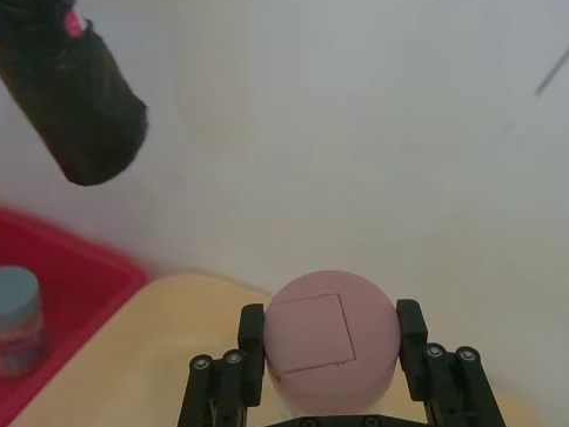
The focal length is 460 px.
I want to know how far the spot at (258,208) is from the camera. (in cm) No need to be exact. 36
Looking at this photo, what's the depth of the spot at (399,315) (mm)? 161
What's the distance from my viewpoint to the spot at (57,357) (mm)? 319
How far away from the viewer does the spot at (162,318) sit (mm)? 403
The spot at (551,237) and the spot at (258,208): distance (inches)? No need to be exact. 8
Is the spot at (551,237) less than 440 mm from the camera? yes
